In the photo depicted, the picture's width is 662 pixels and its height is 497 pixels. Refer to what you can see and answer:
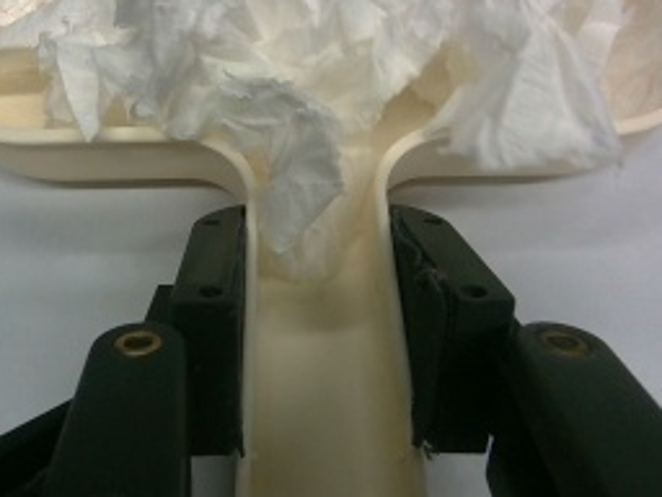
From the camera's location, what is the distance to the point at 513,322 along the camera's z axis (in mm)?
75

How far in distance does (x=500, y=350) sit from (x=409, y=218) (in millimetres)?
29

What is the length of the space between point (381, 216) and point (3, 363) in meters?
0.081

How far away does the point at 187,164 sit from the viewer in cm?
10.4

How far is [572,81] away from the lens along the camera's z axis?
10.2cm

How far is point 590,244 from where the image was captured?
5.16 inches

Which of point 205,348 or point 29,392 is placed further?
point 29,392

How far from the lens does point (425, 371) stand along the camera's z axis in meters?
0.079

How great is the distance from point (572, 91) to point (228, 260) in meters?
0.067

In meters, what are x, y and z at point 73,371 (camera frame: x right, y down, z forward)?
(-0.052, 0.025, 0.109)

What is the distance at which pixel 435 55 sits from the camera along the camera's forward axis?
0.106m

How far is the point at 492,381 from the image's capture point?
0.252 ft

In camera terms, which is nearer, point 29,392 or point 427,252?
point 427,252

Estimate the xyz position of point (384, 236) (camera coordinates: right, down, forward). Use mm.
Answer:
(8, -2, 95)

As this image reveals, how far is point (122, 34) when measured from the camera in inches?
3.82

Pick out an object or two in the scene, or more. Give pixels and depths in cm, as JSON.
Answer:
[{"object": "dustpan", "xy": [104, 146], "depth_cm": 9.6}]

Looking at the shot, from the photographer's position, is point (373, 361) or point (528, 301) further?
point (528, 301)

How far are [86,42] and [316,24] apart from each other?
0.136 feet
